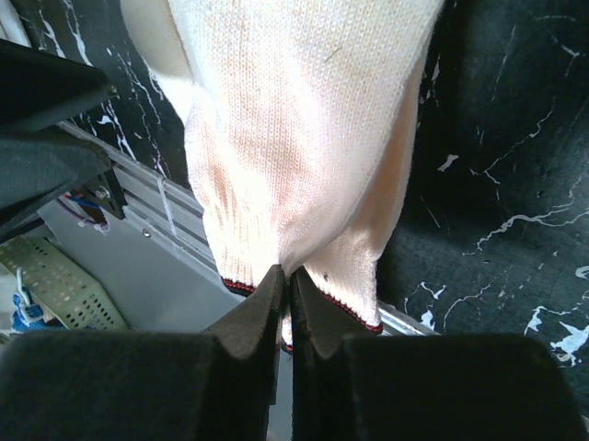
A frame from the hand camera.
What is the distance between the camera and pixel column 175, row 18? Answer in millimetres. about 134 mm
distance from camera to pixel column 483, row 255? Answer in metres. about 0.133 m
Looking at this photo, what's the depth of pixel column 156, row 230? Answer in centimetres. about 31.7 cm
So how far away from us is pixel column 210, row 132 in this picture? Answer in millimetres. about 150 mm
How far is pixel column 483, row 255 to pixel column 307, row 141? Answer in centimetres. about 7.7 cm
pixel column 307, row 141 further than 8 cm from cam yes
